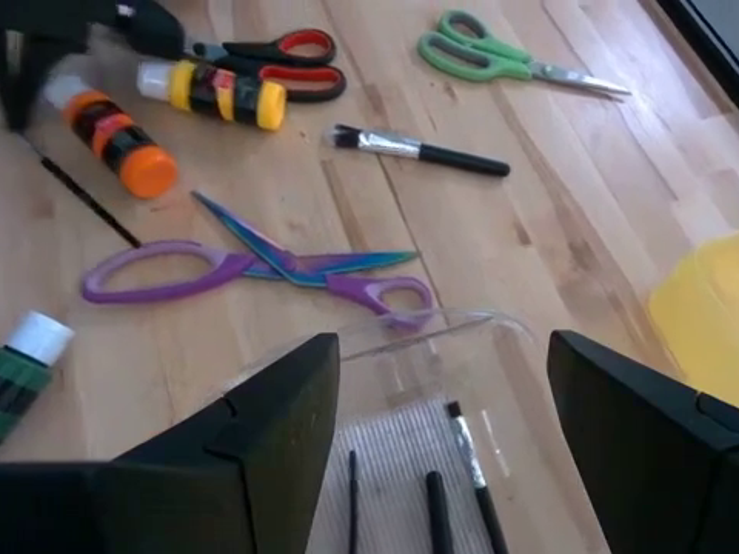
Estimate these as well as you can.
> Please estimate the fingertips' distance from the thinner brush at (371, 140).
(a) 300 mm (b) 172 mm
a
